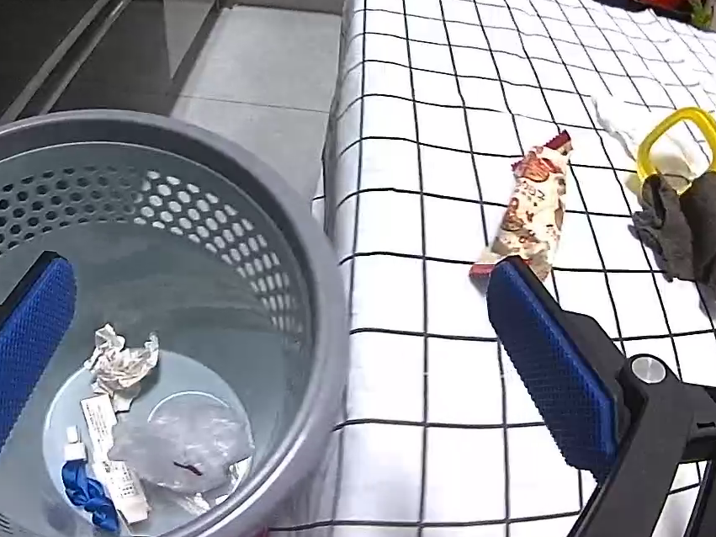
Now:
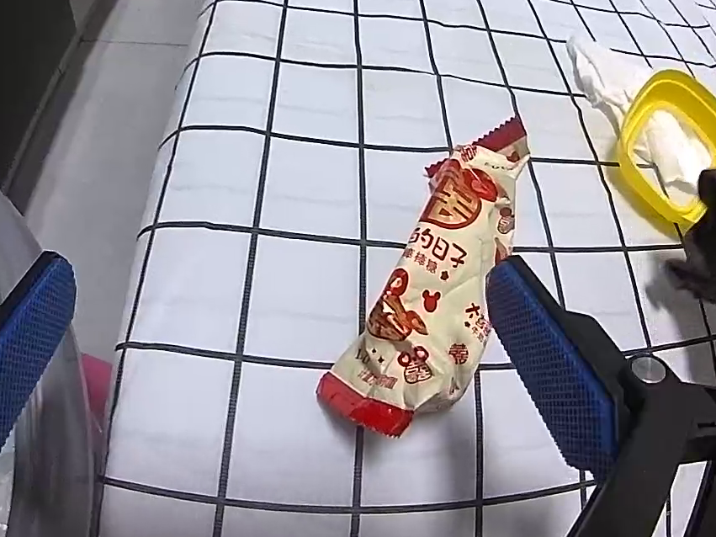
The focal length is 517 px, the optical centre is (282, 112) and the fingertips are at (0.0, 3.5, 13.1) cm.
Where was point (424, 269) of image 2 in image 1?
[524, 199]
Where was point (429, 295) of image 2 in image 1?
[528, 213]
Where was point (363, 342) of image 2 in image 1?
[495, 240]
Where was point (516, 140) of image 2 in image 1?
[565, 144]
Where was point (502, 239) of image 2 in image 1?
[561, 197]
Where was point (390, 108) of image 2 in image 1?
[486, 133]
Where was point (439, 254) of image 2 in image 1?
[531, 194]
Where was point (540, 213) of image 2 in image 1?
[579, 196]
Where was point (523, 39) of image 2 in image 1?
[563, 94]
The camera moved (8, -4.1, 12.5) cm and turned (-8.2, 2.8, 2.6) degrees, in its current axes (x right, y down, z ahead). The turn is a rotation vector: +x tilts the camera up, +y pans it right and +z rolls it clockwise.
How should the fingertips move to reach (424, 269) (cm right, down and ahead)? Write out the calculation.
Same point in image 1: (524, 199)
Lens distortion: large, but it has little effect on this depth
Corrected for the turn = (524, 199) rotated by (8.2, -2.8, -2.6) degrees = (493, 113)
Shift in y = 113 - 269 = -156 px
Pixels from centre = 113 - 112 = 1 px
Depth = (focal length * move down - pixels from centre * move ahead) / shift = (517 * (-4.1) - 1 * 12.5) / (-156) = (-2119.7 - 12.5) / (-156) = -2132.2 / (-156) = 13.7 cm
Right of the camera: about 4.0 cm
Down from the camera: about 4.4 cm
From the fingertips = (right, down, depth) - fingertips = (4.0, 4.4, 13.7) - (0.0, 3.5, 13.1) = (4.0, 0.9, 0.6) cm
Is that point where the fingertips would close? maybe
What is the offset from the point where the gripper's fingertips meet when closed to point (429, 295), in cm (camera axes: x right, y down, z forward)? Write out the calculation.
Same point in image 1: (528, 213)
Lens distortion: large, but it has little effect on this depth
Corrected for the turn = (528, 213) rotated by (8.2, -2.8, -2.6) degrees = (497, 126)
Shift in y = 126 - 295 = -169 px
Pixels from centre = 126 - 112 = 14 px
Depth = (focal length * move down - pixels from centre * move ahead) / shift = (517 * (-4.1) - 14 * 12.5) / (-169) = (-2119.7 - 175) / (-169) = -2294.7 / (-169) = 13.6 cm
Right of the camera: about 4.2 cm
Down from the camera: about 5.2 cm
From the fingertips = (right, down, depth) - fingertips = (4.2, 5.2, 13.6) - (0.0, 3.5, 13.1) = (4.2, 1.7, 0.5) cm
Is that point where the fingertips would close? maybe
